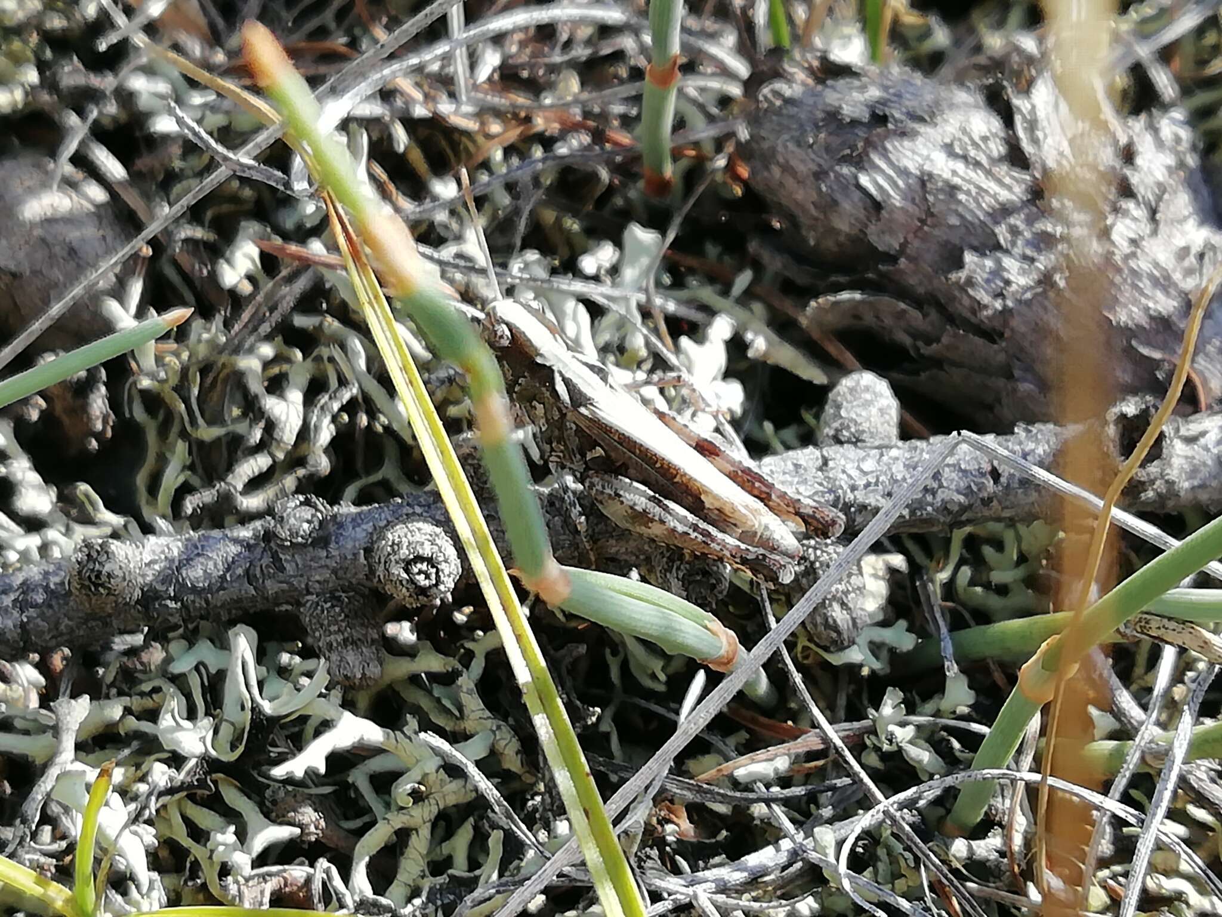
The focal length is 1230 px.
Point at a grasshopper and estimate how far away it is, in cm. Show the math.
Pixel: (639, 452)
Edge pixels: (258, 242), (796, 560)
Size in pixels = sqrt((796 - 258)**2 + (560 - 242)**2) = 625 px
Physical size ~ 2.9 cm
Depth = focal length * physical size / size in pixels = 1230 * 2.9 / 625 = 5.7 cm
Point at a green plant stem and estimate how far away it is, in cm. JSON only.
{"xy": [987, 642], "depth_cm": 6.2}
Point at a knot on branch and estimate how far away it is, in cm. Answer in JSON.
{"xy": [414, 563], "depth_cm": 5.8}
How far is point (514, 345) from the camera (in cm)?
5.5
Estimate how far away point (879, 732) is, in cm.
6.3
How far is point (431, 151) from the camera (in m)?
0.079
